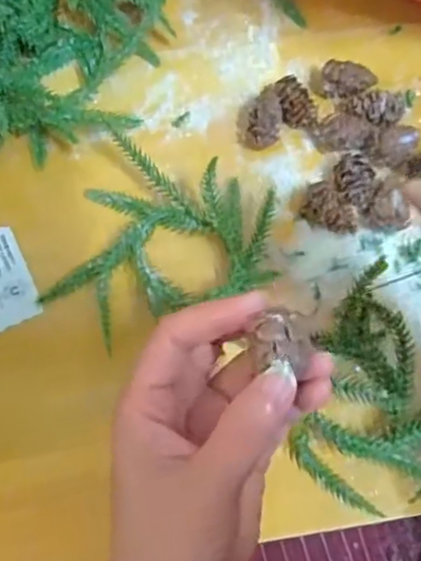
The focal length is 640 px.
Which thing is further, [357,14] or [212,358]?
[357,14]

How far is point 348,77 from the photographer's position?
0.386 meters

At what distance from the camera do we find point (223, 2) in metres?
0.431

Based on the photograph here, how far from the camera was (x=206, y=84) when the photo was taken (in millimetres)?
407

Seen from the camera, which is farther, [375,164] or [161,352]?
[375,164]

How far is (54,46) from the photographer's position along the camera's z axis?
0.405m

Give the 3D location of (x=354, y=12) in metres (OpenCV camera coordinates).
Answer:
(0.099, -0.186, 0.433)

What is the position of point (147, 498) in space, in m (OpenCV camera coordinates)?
(-0.023, 0.078, 0.236)

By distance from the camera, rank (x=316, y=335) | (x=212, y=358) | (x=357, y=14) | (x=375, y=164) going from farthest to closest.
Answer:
(x=357, y=14)
(x=375, y=164)
(x=316, y=335)
(x=212, y=358)

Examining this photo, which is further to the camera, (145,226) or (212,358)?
(145,226)

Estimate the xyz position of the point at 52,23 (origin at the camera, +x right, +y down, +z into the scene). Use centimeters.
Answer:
(-10.1, -16.5, 40.4)

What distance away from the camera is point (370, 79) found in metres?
0.393

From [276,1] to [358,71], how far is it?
0.087m

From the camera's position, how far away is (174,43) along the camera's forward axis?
418 mm

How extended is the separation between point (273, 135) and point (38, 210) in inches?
5.75

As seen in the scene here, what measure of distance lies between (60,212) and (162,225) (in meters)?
0.061

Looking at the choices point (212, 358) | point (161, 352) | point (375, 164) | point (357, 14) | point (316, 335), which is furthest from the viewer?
point (357, 14)

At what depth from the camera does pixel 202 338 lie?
245 millimetres

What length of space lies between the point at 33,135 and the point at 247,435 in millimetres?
243

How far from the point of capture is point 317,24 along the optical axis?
0.428 metres

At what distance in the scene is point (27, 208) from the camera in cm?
37.8

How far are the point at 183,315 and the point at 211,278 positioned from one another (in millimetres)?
121

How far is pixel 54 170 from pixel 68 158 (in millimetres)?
11
